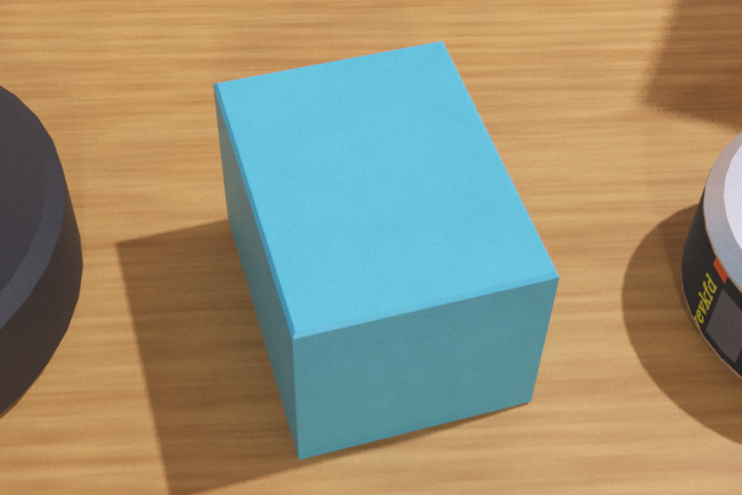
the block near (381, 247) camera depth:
0.269 metres.
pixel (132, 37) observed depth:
0.389 metres.
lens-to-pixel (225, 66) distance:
0.382 metres.
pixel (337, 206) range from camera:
0.277 metres.
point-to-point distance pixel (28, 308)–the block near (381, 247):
0.086 metres.
